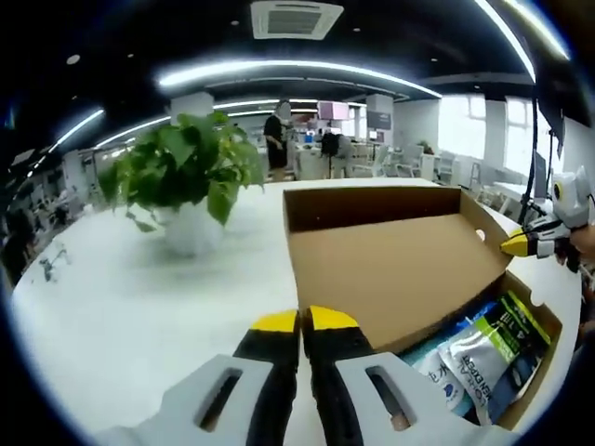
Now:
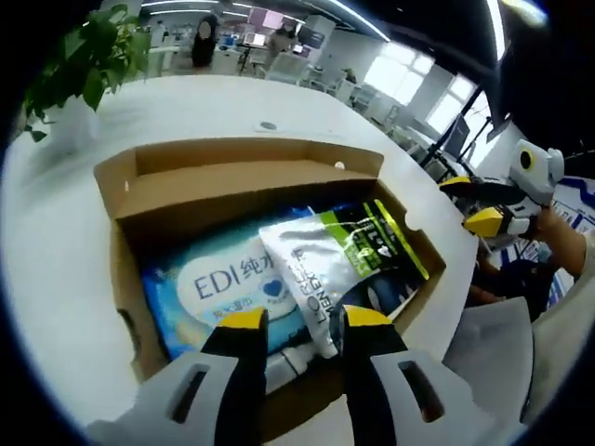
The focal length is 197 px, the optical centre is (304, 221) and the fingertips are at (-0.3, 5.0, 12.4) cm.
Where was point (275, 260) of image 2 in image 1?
[450, 369]
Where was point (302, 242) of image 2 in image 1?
[467, 348]
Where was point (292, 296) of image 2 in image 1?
[462, 393]
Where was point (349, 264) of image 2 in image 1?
[500, 356]
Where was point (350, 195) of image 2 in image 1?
[489, 293]
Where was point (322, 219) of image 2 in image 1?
[477, 326]
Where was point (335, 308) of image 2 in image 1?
[491, 393]
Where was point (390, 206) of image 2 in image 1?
[518, 292]
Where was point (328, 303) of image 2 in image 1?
[487, 390]
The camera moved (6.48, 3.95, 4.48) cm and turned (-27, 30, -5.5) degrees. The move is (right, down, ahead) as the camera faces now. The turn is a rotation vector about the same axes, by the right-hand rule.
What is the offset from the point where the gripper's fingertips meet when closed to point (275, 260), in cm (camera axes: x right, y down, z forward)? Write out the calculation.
Same point in image 1: (450, 369)
Lens distortion: too large to triangulate
Depth by eye ≈ 15.4 cm
Right of the camera = (x - centre x) * depth / focal length = (275 - 304) * 15.4 / 197 = -2.3 cm
Down from the camera = (y - centre y) * depth / focal length = (260 - 221) * 15.4 / 197 = 3.0 cm
Offset = (right, down, depth) - fingertips = (-2.3, 3.0, 15.4) - (-0.3, 5.0, 12.4) = (-2.0, -2.0, 3.0) cm
Between the fingers? no
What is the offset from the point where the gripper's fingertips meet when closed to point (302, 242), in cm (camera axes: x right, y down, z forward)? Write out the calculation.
Same point in image 1: (467, 348)
Lens distortion: too large to triangulate
Depth by eye ≈ 17.0 cm
Right of the camera = (x - centre x) * depth / focal length = (302 - 304) * 17.0 / 197 = -0.2 cm
Down from the camera = (y - centre y) * depth / focal length = (242 - 221) * 17.0 / 197 = 1.8 cm
Offset = (right, down, depth) - fingertips = (-0.2, 1.8, 17.0) - (-0.3, 5.0, 12.4) = (0.1, -3.2, 4.6) cm
Between the fingers? no
